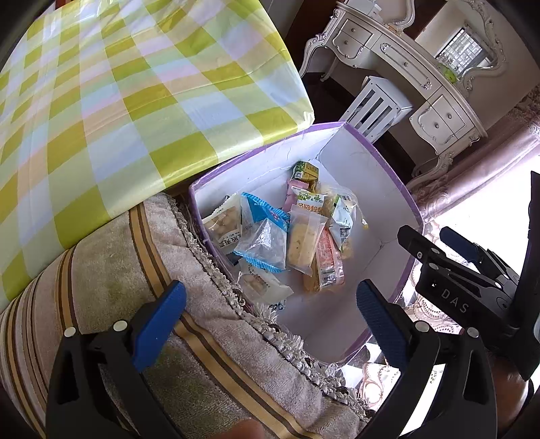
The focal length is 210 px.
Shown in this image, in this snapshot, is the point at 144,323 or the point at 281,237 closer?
the point at 144,323

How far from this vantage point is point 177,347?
8.0cm

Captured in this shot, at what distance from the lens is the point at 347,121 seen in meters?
1.05

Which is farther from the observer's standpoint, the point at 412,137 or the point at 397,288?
the point at 412,137

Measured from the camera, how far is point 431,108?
2.449ft

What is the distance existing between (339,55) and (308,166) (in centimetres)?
116.9

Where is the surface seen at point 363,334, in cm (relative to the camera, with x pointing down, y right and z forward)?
(12.6, 10.6, 19.8)

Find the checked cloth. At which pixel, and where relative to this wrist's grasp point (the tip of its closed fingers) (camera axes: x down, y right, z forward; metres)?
(135,101), offset (-0.179, -0.158, 0.043)

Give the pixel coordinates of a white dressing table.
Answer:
(405, 60)

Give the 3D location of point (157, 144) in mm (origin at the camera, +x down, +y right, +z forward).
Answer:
(-76, -107, 165)

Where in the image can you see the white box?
(381, 189)

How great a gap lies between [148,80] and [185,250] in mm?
237

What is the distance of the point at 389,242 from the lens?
376 millimetres

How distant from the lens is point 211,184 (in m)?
0.22

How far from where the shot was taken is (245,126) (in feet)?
0.68

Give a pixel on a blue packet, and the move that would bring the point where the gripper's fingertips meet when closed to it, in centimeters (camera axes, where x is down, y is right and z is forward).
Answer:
(263,232), offset (-2.7, -0.8, 8.5)

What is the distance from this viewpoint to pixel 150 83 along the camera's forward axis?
0.19m

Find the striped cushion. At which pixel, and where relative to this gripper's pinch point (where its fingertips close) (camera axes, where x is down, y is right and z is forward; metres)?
(141, 280), offset (-0.004, -0.072, -0.033)

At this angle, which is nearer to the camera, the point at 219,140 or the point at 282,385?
the point at 282,385

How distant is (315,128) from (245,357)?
11.90 inches

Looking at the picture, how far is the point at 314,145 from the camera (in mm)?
347

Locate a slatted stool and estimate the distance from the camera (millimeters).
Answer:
(377, 101), 839 millimeters

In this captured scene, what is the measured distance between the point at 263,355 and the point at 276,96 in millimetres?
283
